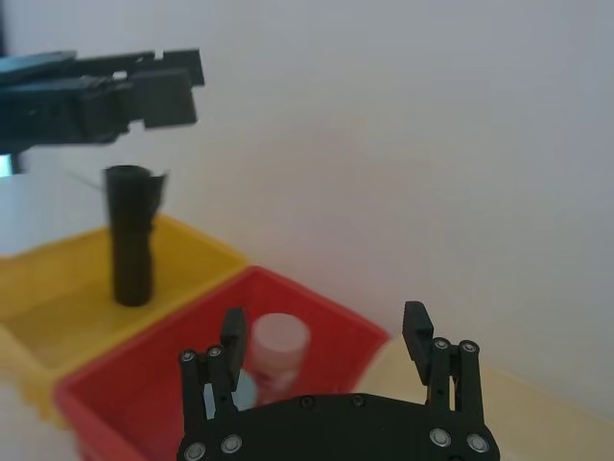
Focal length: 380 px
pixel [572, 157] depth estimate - 34 cm
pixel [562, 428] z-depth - 35 cm
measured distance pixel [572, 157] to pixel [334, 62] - 25 cm
